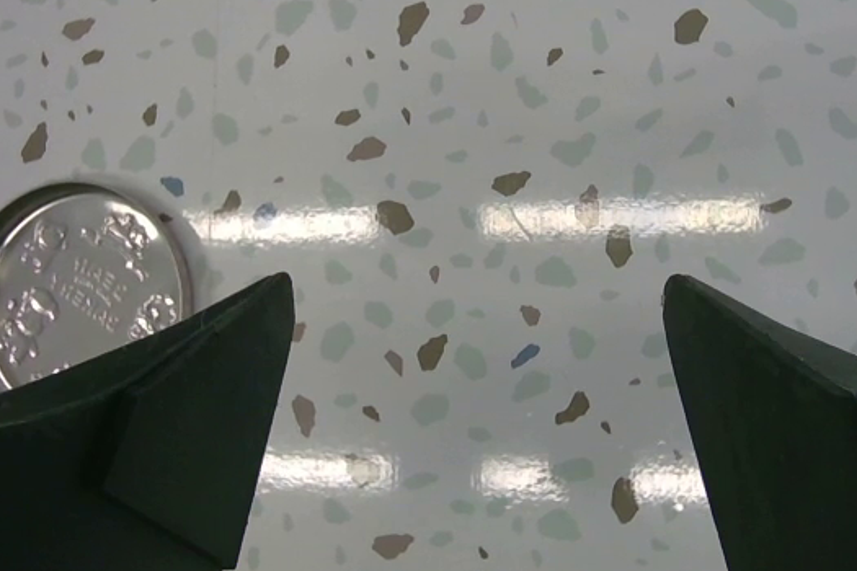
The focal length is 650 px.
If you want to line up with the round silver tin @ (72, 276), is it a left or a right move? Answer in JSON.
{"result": "left"}
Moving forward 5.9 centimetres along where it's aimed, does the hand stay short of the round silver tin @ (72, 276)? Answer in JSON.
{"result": true}
